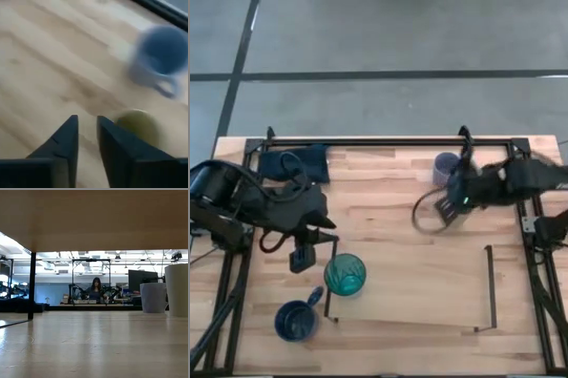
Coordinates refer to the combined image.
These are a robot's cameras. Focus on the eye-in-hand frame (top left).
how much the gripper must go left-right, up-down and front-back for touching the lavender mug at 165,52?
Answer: Right: 161 mm, up: 16 mm, forward: 232 mm
